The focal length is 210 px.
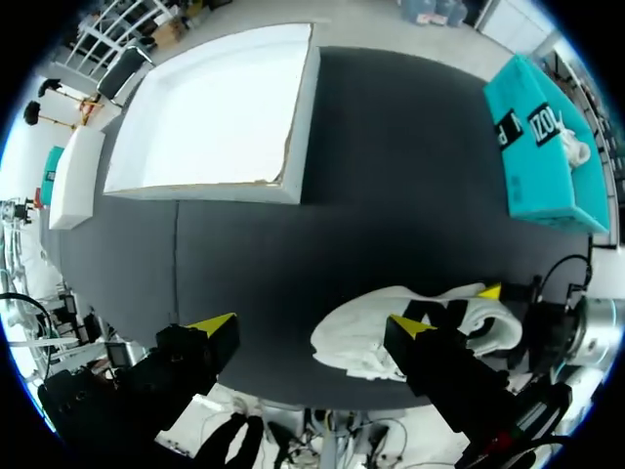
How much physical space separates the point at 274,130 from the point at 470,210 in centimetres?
33.2

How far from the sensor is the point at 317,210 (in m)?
0.282

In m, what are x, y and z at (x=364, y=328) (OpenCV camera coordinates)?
(0.060, 0.105, 0.225)

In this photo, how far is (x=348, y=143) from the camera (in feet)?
0.902

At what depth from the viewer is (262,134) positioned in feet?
0.941

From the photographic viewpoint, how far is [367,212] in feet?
0.901

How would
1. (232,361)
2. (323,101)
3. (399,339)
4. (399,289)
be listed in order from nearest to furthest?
1. (399,339)
2. (399,289)
3. (323,101)
4. (232,361)

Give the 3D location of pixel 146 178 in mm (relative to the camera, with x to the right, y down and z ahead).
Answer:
(-357, -132, 318)

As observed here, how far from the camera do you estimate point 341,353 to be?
219mm

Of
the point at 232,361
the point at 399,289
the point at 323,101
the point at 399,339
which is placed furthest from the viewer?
the point at 232,361

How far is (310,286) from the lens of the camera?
28.6cm

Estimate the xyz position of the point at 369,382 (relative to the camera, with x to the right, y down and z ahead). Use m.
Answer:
(0.093, 0.240, 0.279)

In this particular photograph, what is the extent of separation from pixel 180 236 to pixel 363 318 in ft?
1.060

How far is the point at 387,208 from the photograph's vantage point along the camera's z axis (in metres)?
0.271

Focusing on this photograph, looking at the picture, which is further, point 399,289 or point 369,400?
point 369,400

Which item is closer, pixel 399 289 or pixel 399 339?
pixel 399 339

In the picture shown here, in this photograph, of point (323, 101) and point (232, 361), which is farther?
point (232, 361)

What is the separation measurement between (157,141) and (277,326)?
452 mm

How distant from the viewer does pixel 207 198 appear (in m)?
0.291

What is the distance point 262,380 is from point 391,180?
0.395 metres

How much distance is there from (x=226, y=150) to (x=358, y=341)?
340 mm

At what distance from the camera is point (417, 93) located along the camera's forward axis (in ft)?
0.846

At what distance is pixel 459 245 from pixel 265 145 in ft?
1.103
